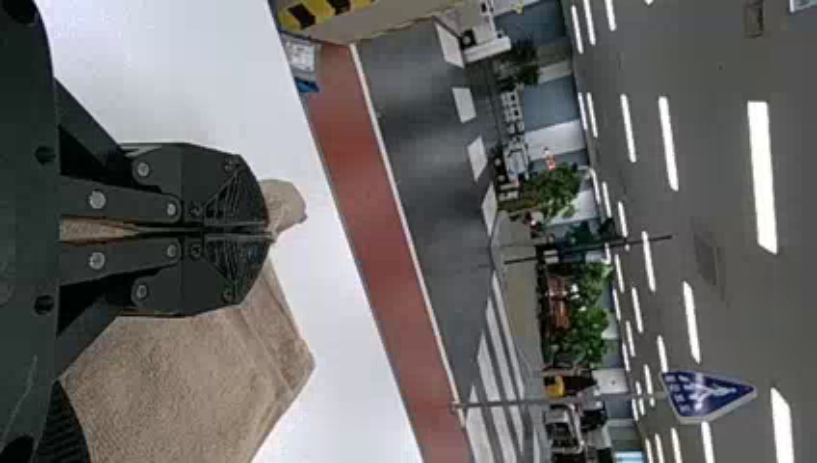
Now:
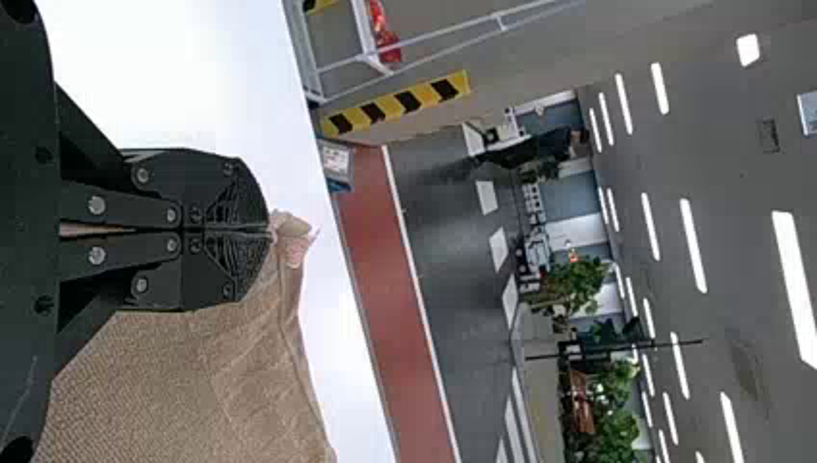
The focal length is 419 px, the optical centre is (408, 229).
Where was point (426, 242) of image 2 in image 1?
[403, 150]
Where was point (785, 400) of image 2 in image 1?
[739, 283]
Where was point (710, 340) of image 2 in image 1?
[678, 235]
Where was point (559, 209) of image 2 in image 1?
[538, 117]
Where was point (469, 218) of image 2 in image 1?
[446, 127]
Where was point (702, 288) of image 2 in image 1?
[674, 187]
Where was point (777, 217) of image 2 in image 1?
[752, 107]
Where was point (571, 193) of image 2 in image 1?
[550, 100]
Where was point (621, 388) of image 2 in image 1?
[594, 287]
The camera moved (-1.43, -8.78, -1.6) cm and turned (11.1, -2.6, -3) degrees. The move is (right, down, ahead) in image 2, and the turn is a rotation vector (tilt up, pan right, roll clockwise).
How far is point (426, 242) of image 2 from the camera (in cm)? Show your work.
Same point in image 1: (403, 150)
Lens distortion: small
Corrected for the turn = (403, 150) rotated by (-11.1, 2.6, 3) degrees = (424, 232)
Disparity in y = 232 - 242 = -10 px
Pixels from centre = 232 - 229 = 3 px
Depth = (focal length * move down - pixels from centre * move ahead) / disparity = (419 * (-8.78) - 3 * (-1.6)) / (-10) = (-3678.82 - (-4.8)) / (-10) = -3674.02 / (-10) = 367.4 cm
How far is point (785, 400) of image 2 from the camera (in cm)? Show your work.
Same point in image 1: (739, 283)
Lens distortion: small
Corrected for the turn = (739, 283) rotated by (-11.1, 2.6, 3) degrees = (783, 393)
Disparity in y = 393 - 400 = -7 px, too small to triangulate
Estimated depth ≈ 384.0 cm
